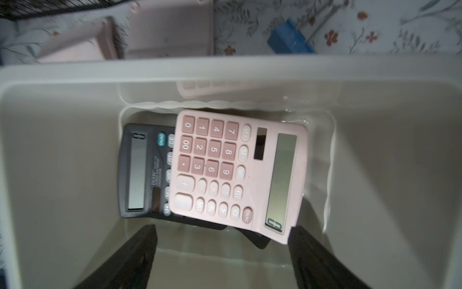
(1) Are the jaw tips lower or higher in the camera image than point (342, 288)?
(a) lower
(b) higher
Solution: (b) higher
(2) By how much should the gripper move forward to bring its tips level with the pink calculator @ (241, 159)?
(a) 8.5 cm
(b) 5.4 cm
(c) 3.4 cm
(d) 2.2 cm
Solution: (a) 8.5 cm
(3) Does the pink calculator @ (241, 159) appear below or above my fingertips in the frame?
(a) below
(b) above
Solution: (b) above
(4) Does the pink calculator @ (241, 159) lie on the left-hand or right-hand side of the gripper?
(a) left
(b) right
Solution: (b) right
